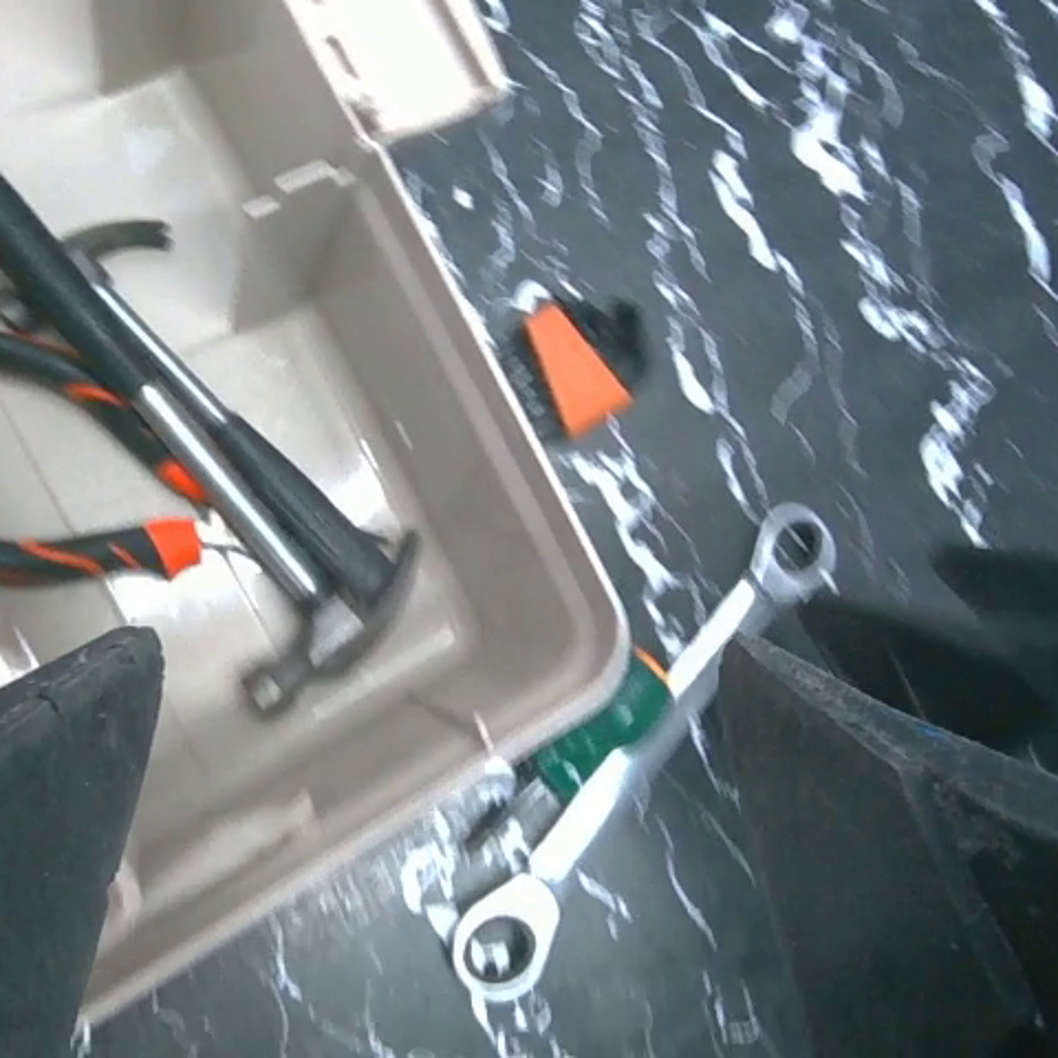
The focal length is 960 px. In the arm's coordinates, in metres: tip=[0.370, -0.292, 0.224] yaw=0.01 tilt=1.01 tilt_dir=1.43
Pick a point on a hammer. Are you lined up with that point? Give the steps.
Hammer: at (347, 585)
Spot straight below the gripper: (314, 649)
Error right in the picture ≈ 0.011 m
Error up in the picture ≈ 0.023 m
Picture right, in the arm's axes = (cos(yaw), sin(yaw)) = (cos(0.01), sin(0.01)) = (1.000, 0.010)
Picture up, in the arm's axes = (-sin(yaw), cos(yaw)) = (-0.010, 1.000)
Move = error right × picture right + error up × picture up = 0.011 × (1.000, 0.010) + 0.023 × (-0.010, 1.000) = (0.011, 0.023) m
Target = tip + move = (0.370, -0.292) + (0.011, 0.023) = (0.381, -0.269) m
Length of the move = √(0.011² + 0.023²) = 0.025 m
Lined up (within 0.02 m)? 0.025 ≥ 0.02, so no
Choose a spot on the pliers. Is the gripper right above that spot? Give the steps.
Pliers: at (159, 545)
Spot straight below the gripper: (314, 649)
Error right in the picture ≈ -0.053 m
Error up in the picture ≈ 0.036 m
Picture right, in the arm's axes = (cos(yaw), sin(yaw)) = (cos(0.01), sin(0.01)) = (1.000, 0.010)
Picture up, in the arm's axes = (-sin(yaw), cos(yaw)) = (-0.010, 1.000)
Move = error right × picture right + error up × picture up = -0.053 × (1.000, 0.010) + 0.036 × (-0.010, 1.000) = (-0.053, 0.035) m
Target = tip + move = (0.370, -0.292) + (-0.053, 0.035) = (0.317, -0.257) m
Length of the move = √((-0.053)² + 0.035²) = 0.064 m
Lined up (within 0.02 m)? 0.064 ≥ 0.02, so no
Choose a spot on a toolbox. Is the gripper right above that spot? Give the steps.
Toolbox: at (203, 115)
Spot straight below the gripper: (314, 649)
Error right in the picture ≈ -0.045 m
Error up in the picture ≈ 0.199 m
Picture right, in the arm's axes = (cos(yaw), sin(yaw)) = (cos(0.01), sin(0.01)) = (1.000, 0.010)
Picture up, in the arm's axes = (-sin(yaw), cos(yaw)) = (-0.010, 1.000)
Move = error right × picture right + error up × picture up = -0.045 × (1.000, 0.010) + 0.199 × (-0.010, 1.000) = (-0.047, 0.199) m
Target = tip + move = (0.370, -0.292) + (-0.047, 0.199) = (0.323, -0.093) m
Length of the move = √((-0.047)² + 0.199²) = 0.204 m
Lined up (within 0.02 m)? 0.204 ≥ 0.02, so no
